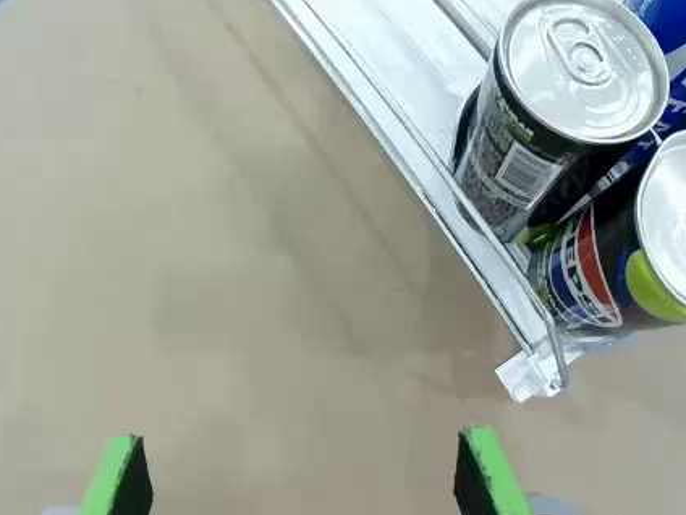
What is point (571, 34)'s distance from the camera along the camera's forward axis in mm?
151

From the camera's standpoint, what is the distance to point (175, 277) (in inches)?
10.68

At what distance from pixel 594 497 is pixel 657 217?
16.5 centimetres

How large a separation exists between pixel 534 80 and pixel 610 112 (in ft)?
0.08

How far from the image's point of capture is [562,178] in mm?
174

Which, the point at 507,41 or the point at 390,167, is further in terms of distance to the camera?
the point at 390,167

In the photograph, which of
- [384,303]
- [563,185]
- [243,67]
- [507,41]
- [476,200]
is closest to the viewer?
[507,41]

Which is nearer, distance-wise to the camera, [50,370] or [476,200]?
[476,200]

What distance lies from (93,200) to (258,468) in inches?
6.25

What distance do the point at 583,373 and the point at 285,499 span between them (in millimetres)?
150

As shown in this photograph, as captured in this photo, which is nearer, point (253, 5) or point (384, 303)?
point (384, 303)

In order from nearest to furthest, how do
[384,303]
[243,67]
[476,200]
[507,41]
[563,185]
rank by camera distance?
[507,41] → [563,185] → [476,200] → [384,303] → [243,67]

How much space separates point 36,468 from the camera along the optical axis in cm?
25.7

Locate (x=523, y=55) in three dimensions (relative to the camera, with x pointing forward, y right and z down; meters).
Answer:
(0.152, 0.051, -0.056)

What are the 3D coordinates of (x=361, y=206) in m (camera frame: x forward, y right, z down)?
(0.273, 0.009, -0.024)

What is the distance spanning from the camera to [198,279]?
0.27 metres

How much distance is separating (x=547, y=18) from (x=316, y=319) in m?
0.17

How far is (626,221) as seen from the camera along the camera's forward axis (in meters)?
0.15

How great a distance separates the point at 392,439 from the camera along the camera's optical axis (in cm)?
25.3

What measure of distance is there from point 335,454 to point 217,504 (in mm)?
61

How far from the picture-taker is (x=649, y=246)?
0.452 ft

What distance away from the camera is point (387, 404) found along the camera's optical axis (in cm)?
25.6

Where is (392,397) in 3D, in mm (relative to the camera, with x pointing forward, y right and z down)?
(257, 23, 63)
